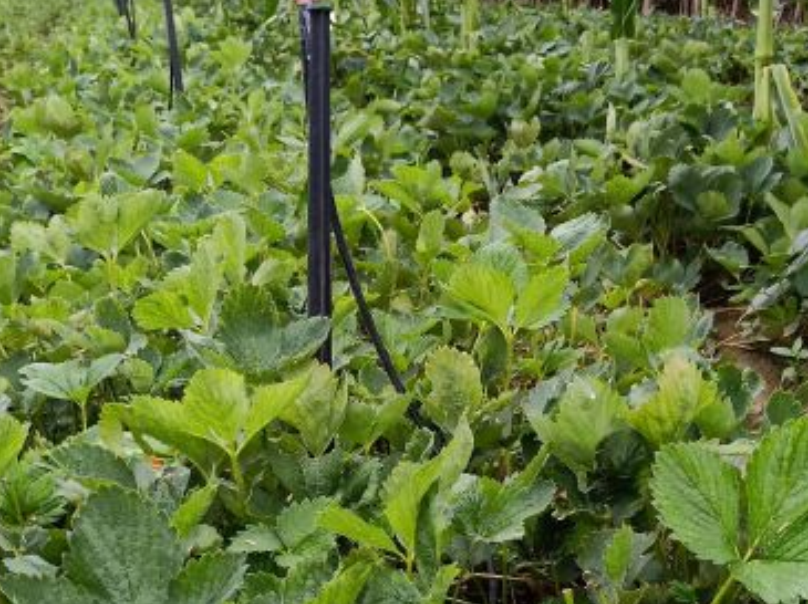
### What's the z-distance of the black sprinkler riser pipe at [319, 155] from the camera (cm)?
Roughly 116.2 cm

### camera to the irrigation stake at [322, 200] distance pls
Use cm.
Roughly 116.0 cm

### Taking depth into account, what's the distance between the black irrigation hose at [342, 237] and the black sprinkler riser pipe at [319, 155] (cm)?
Roughly 6.9 cm

